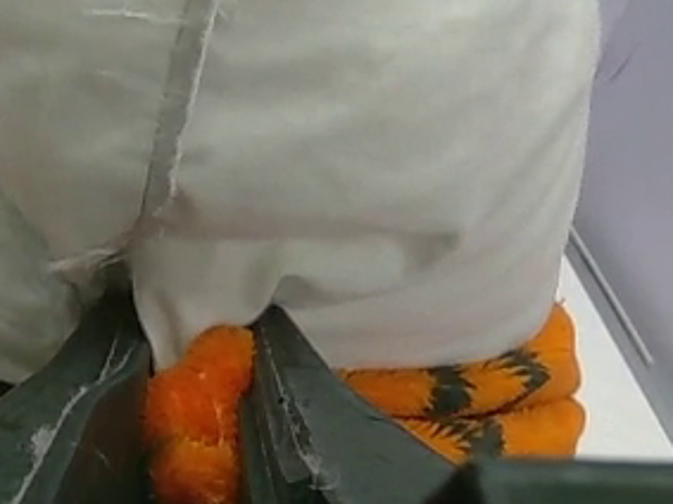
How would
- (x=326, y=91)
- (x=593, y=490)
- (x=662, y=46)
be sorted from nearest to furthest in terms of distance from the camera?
(x=593, y=490) < (x=326, y=91) < (x=662, y=46)

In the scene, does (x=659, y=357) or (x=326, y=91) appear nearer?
(x=326, y=91)

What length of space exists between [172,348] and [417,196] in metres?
0.034

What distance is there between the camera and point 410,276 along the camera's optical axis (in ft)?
0.377

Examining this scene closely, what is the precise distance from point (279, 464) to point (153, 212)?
0.035 meters

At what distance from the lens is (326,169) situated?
102 millimetres

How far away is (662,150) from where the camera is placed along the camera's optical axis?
79.7cm

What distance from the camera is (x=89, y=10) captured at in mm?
90

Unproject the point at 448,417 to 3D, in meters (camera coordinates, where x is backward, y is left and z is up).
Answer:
(-0.126, -0.014, -0.022)

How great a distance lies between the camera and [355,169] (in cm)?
10.3

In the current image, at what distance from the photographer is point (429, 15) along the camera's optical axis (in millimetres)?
99

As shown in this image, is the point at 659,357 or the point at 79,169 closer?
the point at 79,169

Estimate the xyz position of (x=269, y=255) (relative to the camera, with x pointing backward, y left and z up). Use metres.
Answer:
(-0.109, 0.008, -0.001)

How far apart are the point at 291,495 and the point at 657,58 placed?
792 mm

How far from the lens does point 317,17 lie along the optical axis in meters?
0.094

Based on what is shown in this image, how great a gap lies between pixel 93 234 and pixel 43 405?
23 mm

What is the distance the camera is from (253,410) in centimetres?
10.0

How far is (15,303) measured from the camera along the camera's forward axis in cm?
11.1

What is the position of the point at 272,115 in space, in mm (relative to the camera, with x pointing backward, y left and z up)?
(-98, 7, 14)

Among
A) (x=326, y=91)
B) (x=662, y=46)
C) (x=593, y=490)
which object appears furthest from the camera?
(x=662, y=46)

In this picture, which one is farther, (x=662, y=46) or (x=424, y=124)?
(x=662, y=46)
